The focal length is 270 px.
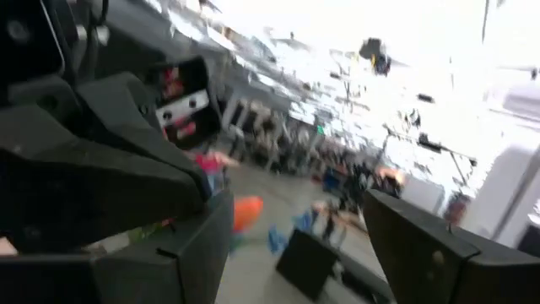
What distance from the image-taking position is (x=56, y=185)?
3.69 inches

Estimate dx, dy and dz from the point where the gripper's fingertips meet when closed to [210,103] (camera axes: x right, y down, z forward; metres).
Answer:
(-0.051, -0.052, 0.074)

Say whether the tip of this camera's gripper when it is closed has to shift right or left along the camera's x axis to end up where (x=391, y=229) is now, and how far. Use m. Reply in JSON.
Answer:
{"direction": "right", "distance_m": 0.027}

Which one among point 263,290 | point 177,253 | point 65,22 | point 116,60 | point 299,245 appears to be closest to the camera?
point 177,253

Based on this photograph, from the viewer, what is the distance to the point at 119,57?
4.418 meters

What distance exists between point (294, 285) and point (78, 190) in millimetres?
2945

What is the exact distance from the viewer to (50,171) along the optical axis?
0.091m

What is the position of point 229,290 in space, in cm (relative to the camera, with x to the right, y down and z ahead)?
(-34.0, 113.2, 225.0)

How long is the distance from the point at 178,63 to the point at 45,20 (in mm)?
62

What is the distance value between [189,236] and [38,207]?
7.1 centimetres

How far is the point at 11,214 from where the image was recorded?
95mm

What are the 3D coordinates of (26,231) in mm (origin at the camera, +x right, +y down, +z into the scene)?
(-89, 28, 99)

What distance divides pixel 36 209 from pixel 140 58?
209.16 inches

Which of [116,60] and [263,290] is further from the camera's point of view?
[116,60]

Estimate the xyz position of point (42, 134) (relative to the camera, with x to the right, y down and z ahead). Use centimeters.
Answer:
(-8.1, -0.7, 9.6)

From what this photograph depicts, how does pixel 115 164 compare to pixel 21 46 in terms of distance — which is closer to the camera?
pixel 115 164

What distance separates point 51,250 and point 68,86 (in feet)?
0.221

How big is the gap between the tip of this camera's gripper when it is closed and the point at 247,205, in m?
0.214

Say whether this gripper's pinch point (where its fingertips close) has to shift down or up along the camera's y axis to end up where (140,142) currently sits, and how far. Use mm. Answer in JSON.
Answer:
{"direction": "up", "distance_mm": 23}

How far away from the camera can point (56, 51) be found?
130 millimetres

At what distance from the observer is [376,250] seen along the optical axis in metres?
0.095

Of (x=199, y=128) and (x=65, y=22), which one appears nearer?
(x=65, y=22)

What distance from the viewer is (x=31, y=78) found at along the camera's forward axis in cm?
12.4

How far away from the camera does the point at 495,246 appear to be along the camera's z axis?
0.063 meters

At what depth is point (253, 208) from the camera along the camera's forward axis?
319 millimetres

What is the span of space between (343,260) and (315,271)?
29.8 centimetres

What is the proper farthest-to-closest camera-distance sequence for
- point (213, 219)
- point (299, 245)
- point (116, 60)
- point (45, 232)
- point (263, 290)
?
point (116, 60) > point (299, 245) > point (263, 290) > point (45, 232) > point (213, 219)
